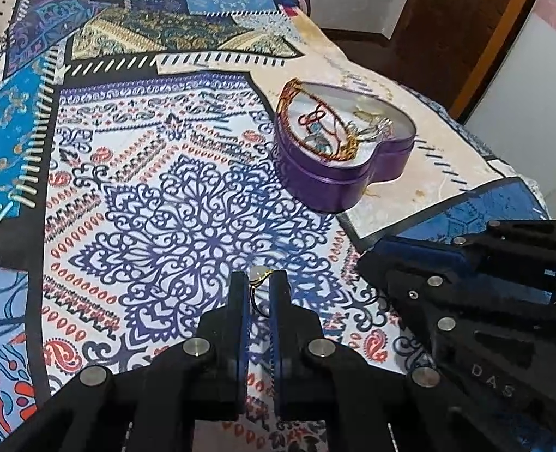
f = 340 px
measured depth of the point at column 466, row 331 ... 10.6 cm.
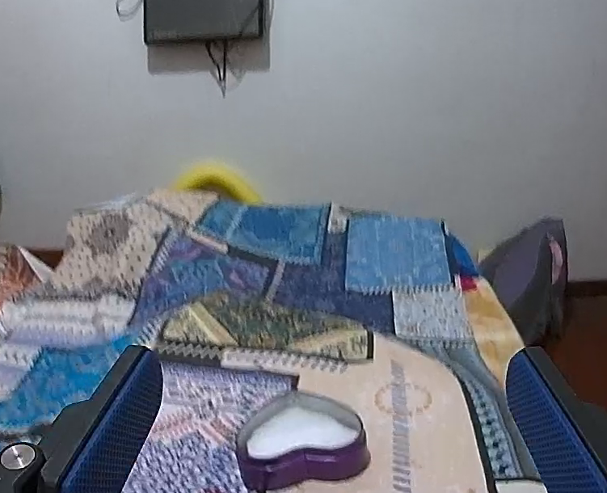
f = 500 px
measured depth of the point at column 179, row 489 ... 35.3 cm.
